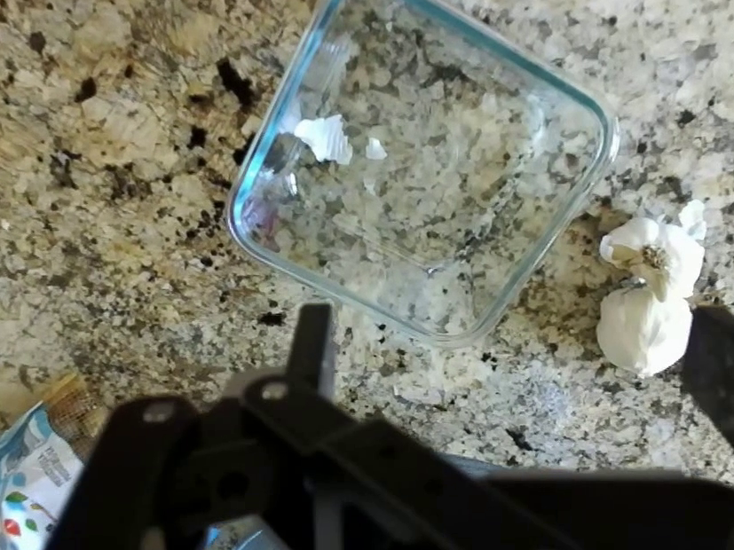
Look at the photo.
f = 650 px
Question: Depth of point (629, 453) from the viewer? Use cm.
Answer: 47.8 cm

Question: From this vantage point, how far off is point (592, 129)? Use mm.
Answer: 377 mm

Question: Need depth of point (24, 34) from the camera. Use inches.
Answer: 15.0 in

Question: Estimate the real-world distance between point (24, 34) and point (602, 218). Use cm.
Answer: 35.9 cm

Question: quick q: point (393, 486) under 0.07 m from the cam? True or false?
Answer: False

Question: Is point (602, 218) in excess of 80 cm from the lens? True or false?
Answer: False

